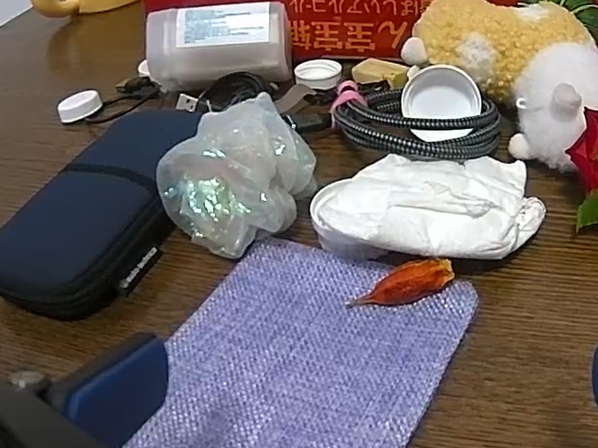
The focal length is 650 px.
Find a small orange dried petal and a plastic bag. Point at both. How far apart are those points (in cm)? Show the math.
Small orange dried petal: pixel (408, 282), depth ≈ 23.8 cm
Plastic bag: pixel (228, 183), depth ≈ 25.4 cm
Gap in the image plane ≈ 7.9 cm
Depth gap = 25.4 − 23.8 = 1.6 cm
Distance = √(gap in the image plane² + depth gap²) = √(7.9² + 1.6²) = 8.1 cm
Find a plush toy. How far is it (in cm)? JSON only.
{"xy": [535, 57], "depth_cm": 33.2}
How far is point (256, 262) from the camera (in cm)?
26.6
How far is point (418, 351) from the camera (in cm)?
22.4
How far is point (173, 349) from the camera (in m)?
0.227
